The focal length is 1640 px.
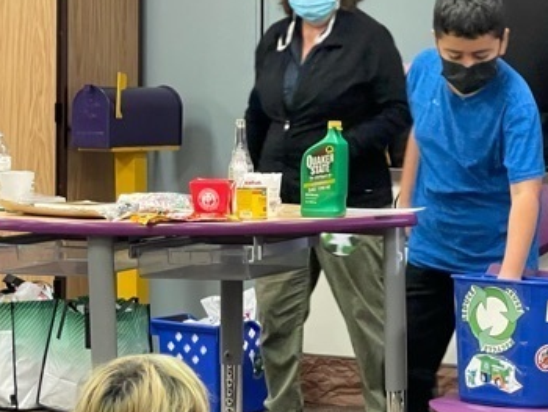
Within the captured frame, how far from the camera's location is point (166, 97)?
6.04 meters

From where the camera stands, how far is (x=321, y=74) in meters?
4.63

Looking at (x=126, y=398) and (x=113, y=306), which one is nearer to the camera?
(x=126, y=398)

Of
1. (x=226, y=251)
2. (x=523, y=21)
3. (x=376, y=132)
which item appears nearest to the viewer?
(x=226, y=251)

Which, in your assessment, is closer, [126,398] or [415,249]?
[126,398]

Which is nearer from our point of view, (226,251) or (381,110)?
(226,251)

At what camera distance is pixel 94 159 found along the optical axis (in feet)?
20.1

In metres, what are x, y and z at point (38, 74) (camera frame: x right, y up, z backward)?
(-0.86, 0.48, -5.95)

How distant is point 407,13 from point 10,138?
1.52 metres

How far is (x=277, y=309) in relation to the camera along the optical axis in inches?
190

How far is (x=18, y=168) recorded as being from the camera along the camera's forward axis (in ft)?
19.7

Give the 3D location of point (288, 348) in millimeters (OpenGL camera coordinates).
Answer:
(44, -424, -4860)

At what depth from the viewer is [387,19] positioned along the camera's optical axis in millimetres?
5850

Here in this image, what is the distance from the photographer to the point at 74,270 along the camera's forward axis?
4007 millimetres

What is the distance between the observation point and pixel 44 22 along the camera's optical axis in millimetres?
5925

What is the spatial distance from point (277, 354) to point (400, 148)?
0.99 m

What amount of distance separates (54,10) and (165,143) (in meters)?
0.63

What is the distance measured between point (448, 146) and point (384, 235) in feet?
0.91

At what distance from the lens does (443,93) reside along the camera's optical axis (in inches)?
158

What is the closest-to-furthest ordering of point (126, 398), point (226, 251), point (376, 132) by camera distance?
point (126, 398)
point (226, 251)
point (376, 132)

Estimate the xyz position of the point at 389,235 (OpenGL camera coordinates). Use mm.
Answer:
(277, -72, -3937)

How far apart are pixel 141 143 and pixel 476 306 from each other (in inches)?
99.1

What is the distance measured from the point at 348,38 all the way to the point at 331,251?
631 mm
